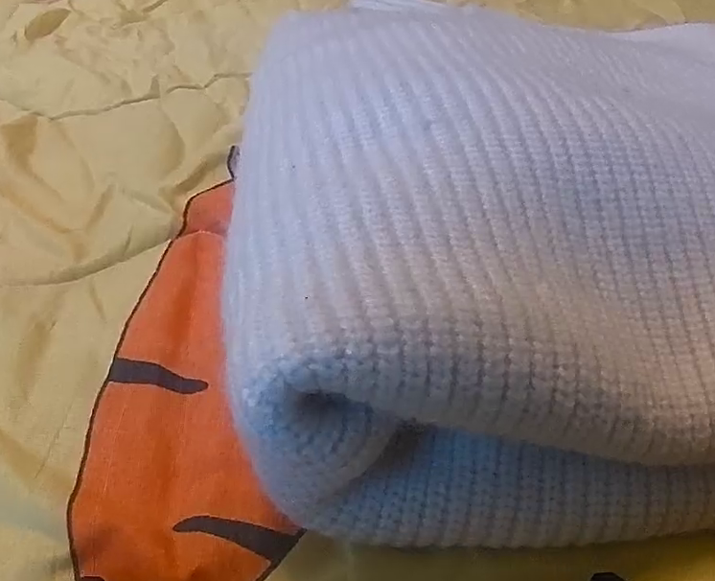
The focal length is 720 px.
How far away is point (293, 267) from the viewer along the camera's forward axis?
131mm

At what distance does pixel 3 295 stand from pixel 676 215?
200 mm

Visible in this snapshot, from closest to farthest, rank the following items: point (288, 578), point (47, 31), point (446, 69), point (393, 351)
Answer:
point (393, 351) → point (288, 578) → point (446, 69) → point (47, 31)

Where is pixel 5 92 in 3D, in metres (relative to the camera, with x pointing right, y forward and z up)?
(-0.189, 0.348, 0.115)

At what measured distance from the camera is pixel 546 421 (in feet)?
0.411

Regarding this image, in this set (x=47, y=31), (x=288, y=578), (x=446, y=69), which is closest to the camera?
(x=288, y=578)

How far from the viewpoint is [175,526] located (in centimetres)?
15.3

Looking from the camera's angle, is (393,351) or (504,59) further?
(504,59)

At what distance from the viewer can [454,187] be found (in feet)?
0.480

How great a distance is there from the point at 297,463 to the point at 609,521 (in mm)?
69

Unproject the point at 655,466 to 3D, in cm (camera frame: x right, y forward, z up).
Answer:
(6.2, 13.6, -3.5)

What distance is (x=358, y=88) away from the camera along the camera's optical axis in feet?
0.594

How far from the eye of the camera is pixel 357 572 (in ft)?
0.473

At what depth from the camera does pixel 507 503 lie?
0.139 meters

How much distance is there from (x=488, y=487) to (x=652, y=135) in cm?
9.3

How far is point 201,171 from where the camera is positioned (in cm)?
27.1

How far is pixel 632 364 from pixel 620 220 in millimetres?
36

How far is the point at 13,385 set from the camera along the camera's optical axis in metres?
0.186

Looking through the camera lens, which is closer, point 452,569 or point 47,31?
point 452,569

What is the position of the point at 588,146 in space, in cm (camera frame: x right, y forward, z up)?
(5.2, 15.7, 3.4)

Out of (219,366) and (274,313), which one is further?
(219,366)

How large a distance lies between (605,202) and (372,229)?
55 mm
